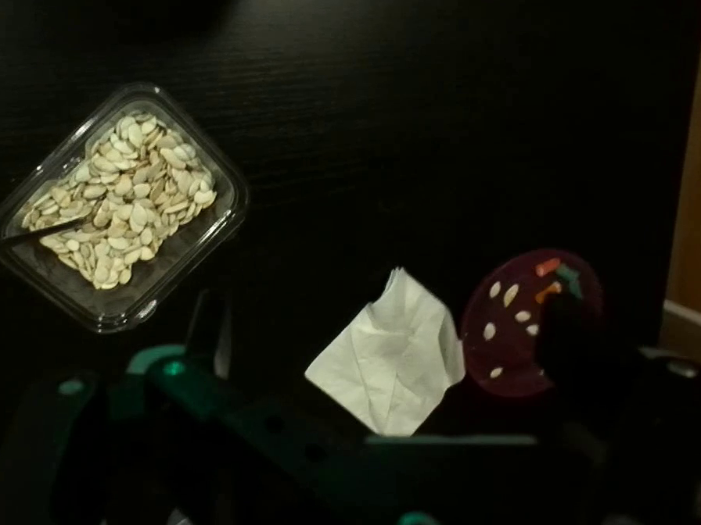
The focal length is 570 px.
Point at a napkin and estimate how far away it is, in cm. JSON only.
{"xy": [388, 368], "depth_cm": 59.7}
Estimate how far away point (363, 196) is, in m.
0.583
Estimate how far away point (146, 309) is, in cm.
54.1
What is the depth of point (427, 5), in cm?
54.5
